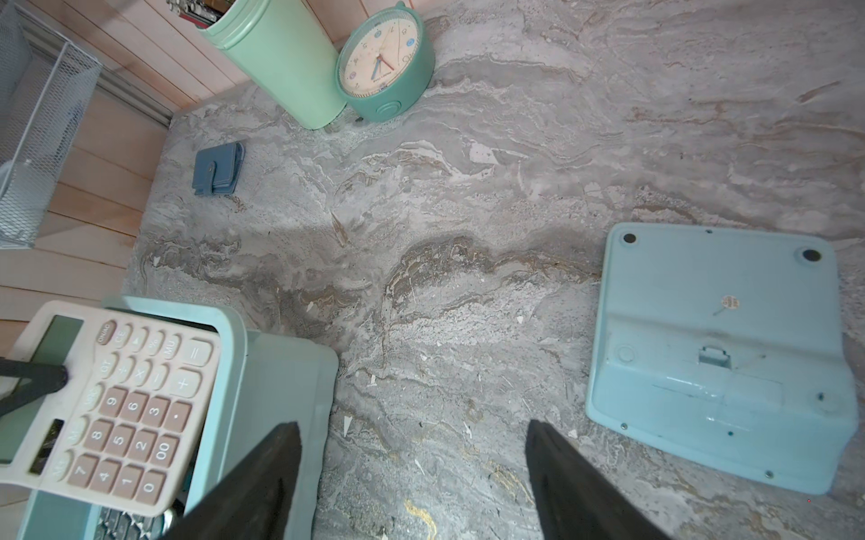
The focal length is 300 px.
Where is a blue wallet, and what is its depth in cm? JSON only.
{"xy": [217, 168], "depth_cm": 50.7}
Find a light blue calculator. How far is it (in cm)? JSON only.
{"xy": [717, 354], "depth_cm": 18.5}
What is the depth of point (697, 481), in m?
0.195
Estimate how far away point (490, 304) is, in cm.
27.7
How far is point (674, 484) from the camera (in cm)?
19.9
